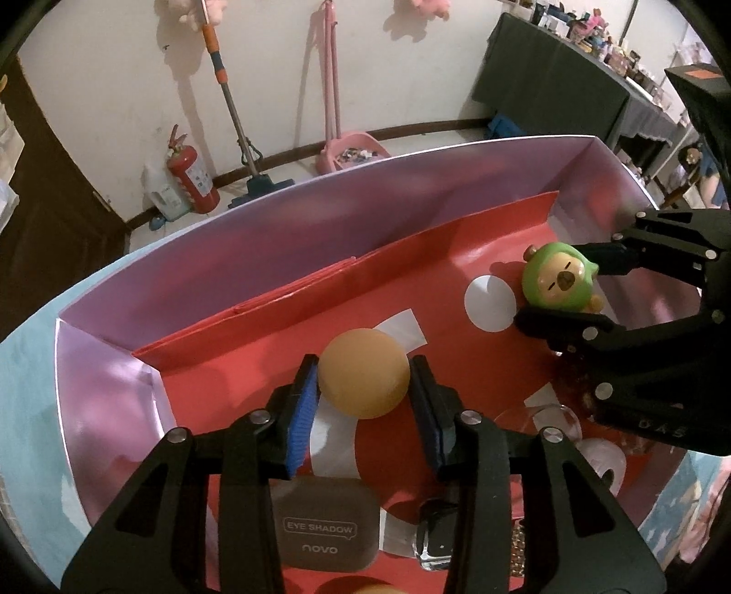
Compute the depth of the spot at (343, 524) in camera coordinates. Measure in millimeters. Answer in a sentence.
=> From where the picture was taken, the spot at (343, 524) is about 83 mm away.
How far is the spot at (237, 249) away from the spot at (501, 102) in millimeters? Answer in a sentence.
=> The real-world distance between the spot at (237, 249) and the spot at (501, 102) is approximately 1411 mm.
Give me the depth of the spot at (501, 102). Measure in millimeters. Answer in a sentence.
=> The photo places the spot at (501, 102) at a depth of 974 mm.
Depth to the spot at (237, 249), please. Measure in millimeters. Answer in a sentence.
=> The range from the camera to the spot at (237, 249) is 92 mm.
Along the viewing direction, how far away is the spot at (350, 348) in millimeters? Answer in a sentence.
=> The range from the camera to the spot at (350, 348) is 111 mm.
